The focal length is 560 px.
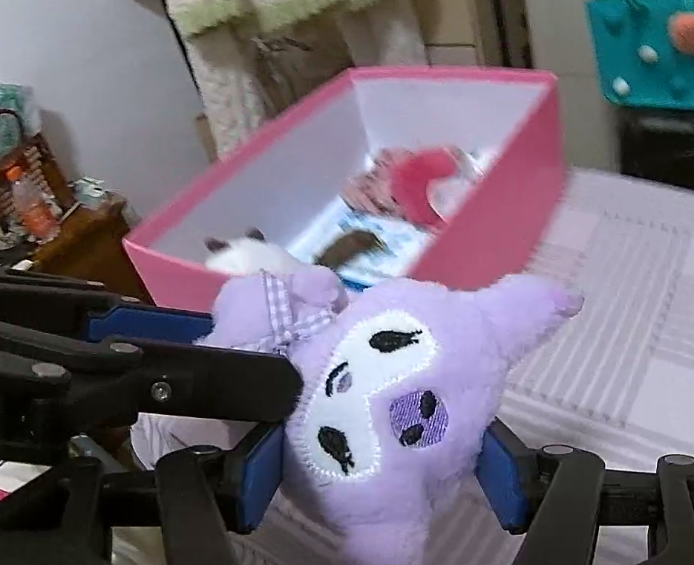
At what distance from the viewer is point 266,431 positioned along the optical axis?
0.132 m

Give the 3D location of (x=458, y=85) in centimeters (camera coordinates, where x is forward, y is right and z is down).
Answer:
(43.5, 9.1, -16.4)

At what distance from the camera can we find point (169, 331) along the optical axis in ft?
0.581

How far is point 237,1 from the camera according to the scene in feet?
2.772

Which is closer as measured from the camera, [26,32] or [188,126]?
[26,32]

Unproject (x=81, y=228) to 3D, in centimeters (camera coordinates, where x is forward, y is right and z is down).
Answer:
(102.6, -53.8, -11.1)

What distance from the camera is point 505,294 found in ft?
0.507

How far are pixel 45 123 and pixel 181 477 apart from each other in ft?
4.635

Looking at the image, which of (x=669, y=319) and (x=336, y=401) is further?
(x=669, y=319)

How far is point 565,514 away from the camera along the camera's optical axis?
7.4cm

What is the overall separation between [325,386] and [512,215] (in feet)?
0.772

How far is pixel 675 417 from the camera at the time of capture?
257mm

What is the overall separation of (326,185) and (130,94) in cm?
114.2

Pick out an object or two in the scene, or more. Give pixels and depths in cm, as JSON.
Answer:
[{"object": "cluttered wooden stand", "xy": [12, 218], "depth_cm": 102.7}, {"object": "box", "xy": [502, 226], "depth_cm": 33.1}]

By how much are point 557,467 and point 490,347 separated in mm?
53

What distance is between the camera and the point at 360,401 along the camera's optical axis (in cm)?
14.0

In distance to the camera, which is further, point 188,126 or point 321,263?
point 188,126

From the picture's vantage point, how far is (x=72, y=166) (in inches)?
51.46
